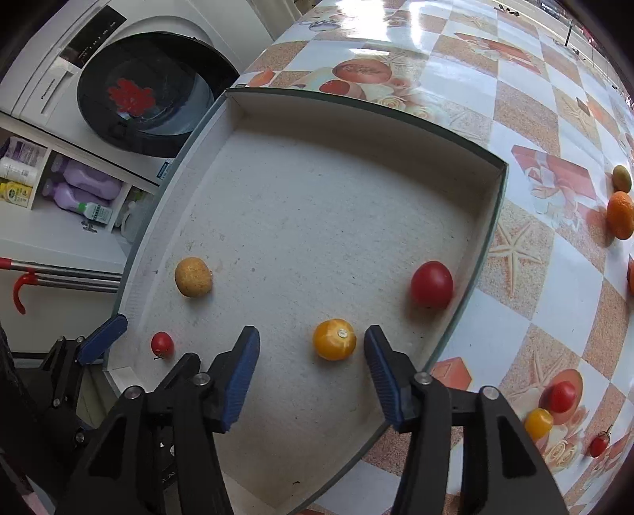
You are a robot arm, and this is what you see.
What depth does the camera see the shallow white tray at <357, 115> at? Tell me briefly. Approximately 5.0 in.
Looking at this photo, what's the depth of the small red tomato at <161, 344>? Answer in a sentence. That's 6.1 in.
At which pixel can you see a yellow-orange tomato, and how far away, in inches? <334, 339>, 4.7 in
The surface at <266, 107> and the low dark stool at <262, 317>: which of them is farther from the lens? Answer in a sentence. I can't see the low dark stool here.
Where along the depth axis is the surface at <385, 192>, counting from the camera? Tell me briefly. Maybe 5.3 in.
